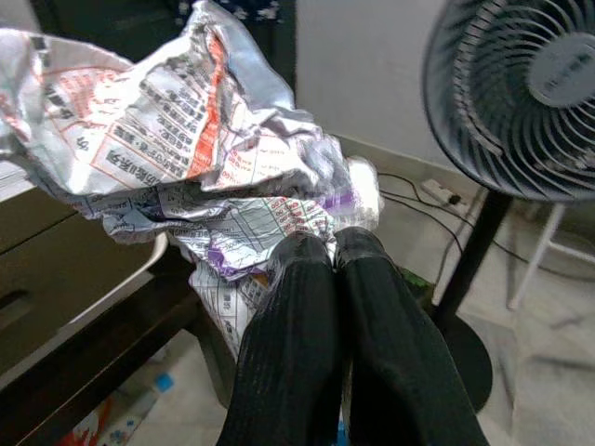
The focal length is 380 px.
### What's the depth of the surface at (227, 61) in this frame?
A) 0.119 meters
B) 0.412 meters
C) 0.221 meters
A)

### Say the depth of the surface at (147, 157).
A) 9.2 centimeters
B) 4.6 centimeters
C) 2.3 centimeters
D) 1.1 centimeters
A)

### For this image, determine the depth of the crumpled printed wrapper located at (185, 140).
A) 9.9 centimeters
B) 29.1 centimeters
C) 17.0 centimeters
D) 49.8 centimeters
A)

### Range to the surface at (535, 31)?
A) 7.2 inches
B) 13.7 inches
B)

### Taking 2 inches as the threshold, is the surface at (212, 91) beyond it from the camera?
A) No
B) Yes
B)

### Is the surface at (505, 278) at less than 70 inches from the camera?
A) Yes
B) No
A)

